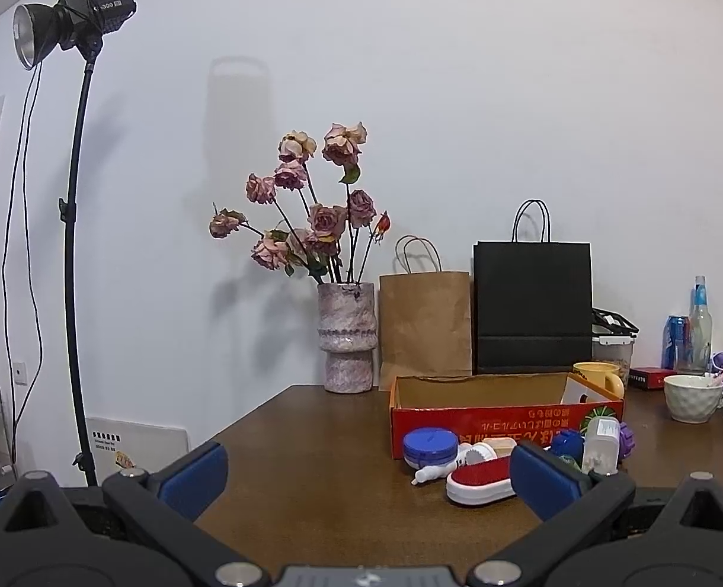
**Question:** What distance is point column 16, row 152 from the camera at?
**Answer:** 1.288 m.

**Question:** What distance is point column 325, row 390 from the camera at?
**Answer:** 0.977 m.

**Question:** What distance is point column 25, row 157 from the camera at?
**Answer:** 1.280 m.

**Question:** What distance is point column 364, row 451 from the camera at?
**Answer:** 0.582 m.

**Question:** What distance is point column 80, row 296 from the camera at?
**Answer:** 1.213 m.

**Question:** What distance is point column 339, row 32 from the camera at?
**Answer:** 1.055 m.

